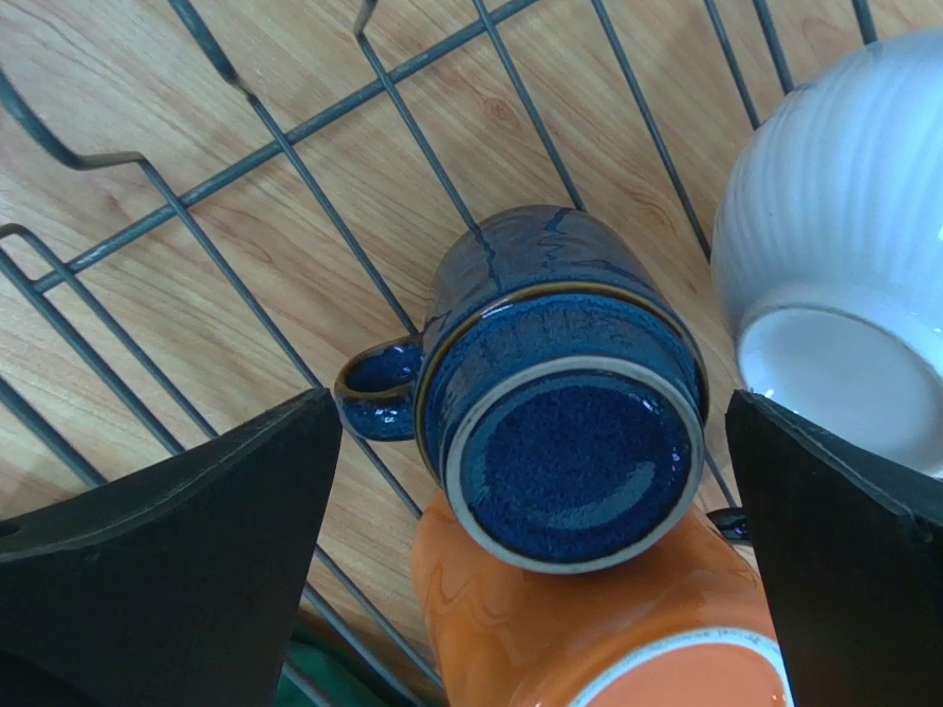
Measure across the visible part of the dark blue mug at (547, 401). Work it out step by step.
True size ≈ 6.1 cm
Edges: (453, 508), (653, 284)
Size in the image = sqrt((653 - 453)^2 + (508 - 284)^2) = 300 px
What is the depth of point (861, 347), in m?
0.147
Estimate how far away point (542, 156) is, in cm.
21.4
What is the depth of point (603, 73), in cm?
21.2
